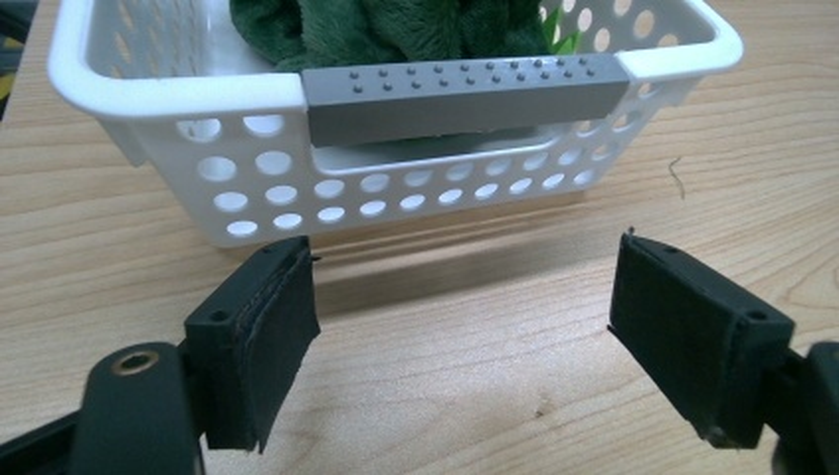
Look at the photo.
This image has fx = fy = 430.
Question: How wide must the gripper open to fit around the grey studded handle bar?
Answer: around 1.7 centimetres

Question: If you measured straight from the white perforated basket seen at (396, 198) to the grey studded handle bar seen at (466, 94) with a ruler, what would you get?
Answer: around 5.6 centimetres

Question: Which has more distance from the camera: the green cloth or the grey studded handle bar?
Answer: the green cloth

